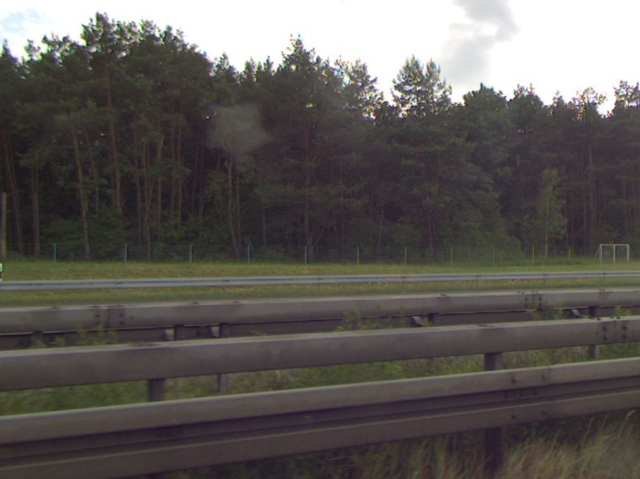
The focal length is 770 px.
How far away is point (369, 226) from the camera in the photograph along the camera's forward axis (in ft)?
198

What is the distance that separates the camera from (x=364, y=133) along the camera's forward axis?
171 ft

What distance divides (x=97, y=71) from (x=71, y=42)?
324 cm

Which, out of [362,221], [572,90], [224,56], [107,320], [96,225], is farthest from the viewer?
[572,90]

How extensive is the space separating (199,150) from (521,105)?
2889cm

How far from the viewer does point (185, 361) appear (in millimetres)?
3880

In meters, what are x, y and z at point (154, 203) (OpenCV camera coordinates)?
(-11.05, -2.38, 54.51)

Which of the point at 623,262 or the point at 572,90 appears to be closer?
the point at 623,262

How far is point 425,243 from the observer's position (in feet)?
177

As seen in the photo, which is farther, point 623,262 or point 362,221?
point 362,221

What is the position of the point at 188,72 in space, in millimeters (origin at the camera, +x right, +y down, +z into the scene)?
(-8024, -10027, 49286)

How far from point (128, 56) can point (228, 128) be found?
7.15 metres

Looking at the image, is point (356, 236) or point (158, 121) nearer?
point (158, 121)

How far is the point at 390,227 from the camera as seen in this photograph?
168 feet

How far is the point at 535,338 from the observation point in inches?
193

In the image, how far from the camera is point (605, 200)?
71035mm

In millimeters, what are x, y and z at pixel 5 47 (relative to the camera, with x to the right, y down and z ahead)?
(-20824, -12484, 54873)

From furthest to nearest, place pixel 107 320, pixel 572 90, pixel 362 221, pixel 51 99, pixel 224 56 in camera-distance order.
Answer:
pixel 572 90
pixel 224 56
pixel 362 221
pixel 51 99
pixel 107 320

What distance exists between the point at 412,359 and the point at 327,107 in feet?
145

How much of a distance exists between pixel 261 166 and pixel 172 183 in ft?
35.2

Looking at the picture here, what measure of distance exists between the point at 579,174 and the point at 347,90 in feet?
70.0

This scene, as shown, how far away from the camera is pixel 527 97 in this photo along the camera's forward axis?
69.0 m

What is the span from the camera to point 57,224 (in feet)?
170
